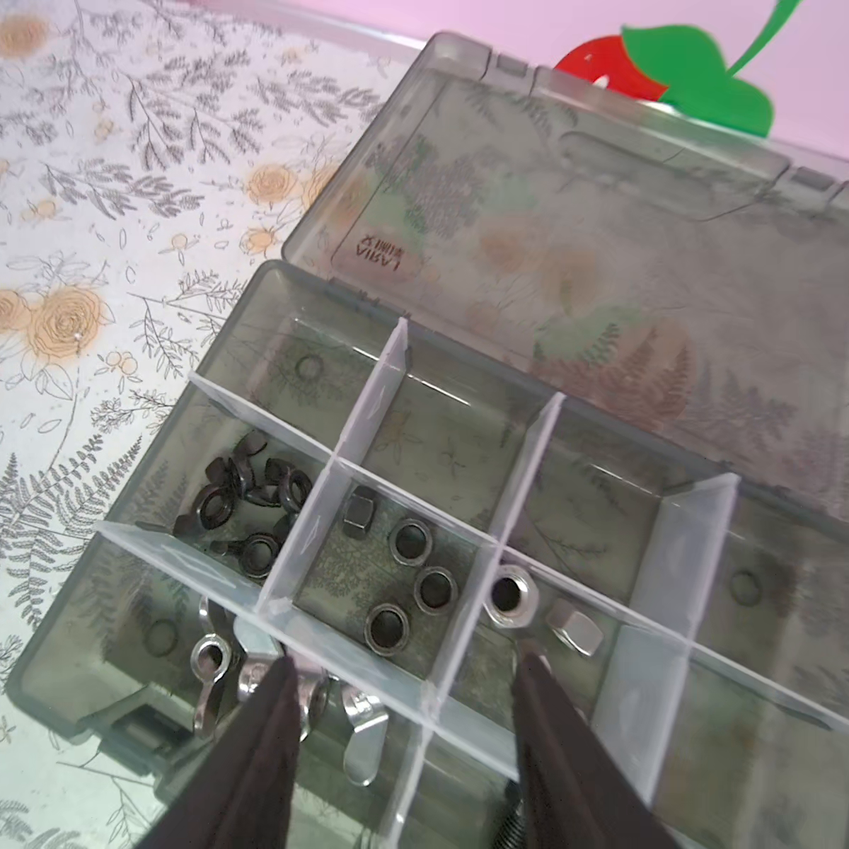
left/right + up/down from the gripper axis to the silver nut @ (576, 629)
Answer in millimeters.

right 73 mm, then down 78 mm

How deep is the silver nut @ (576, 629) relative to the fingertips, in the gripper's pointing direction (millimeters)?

78 mm

